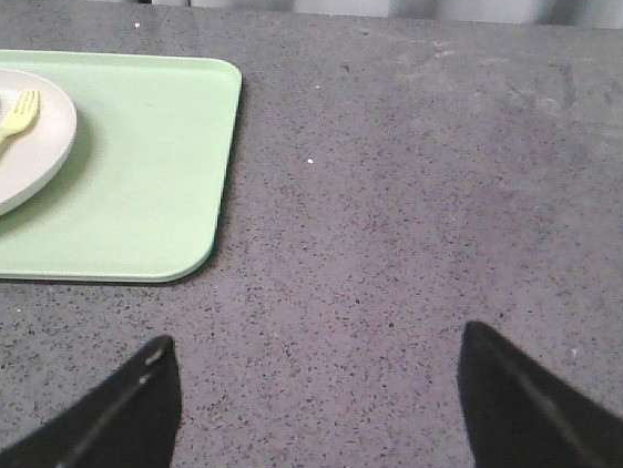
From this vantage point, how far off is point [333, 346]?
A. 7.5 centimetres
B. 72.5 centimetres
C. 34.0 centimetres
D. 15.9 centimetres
C

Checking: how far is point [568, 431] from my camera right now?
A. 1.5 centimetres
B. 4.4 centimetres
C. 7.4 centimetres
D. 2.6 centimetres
C

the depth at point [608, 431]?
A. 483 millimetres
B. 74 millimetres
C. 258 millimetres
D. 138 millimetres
B

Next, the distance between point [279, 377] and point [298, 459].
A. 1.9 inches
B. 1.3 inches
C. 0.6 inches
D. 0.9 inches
A

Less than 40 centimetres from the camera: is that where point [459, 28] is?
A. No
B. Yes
A

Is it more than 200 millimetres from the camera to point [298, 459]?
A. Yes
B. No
A

